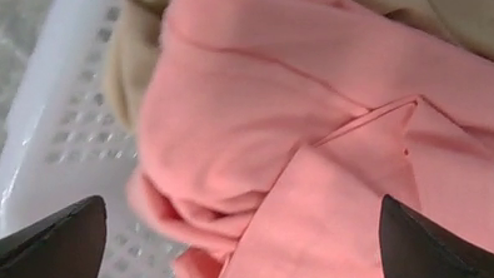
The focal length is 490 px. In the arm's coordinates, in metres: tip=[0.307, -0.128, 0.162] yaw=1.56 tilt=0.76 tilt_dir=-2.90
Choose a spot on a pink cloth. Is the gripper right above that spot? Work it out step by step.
Pink cloth: pixel (295, 108)
Where the gripper would land: (275, 178)
Gap right in the picture ≈ 0.010 m
Gap up in the picture ≈ 0.029 m
Picture right, in the arm's axes = (cos(yaw), sin(yaw)) = (cos(1.56), sin(1.56)) = (0.011, 1.000)
Picture up, in the arm's axes = (-sin(yaw), cos(yaw)) = (-1.000, 0.011)
Move = gap right · picture right + gap up · picture up = 0.010 · (0.011, 1.000) + 0.029 · (-1.000, 0.011) = (-0.029, 0.010) m
Goal = tip + move = (0.307, -0.128) + (-0.029, 0.010) = (0.278, -0.118) m
Distance to move = √((-0.029)² + 0.010²) = 0.031 m
Lined up (within 0.02 m)? 0.031 ≥ 0.02, so no
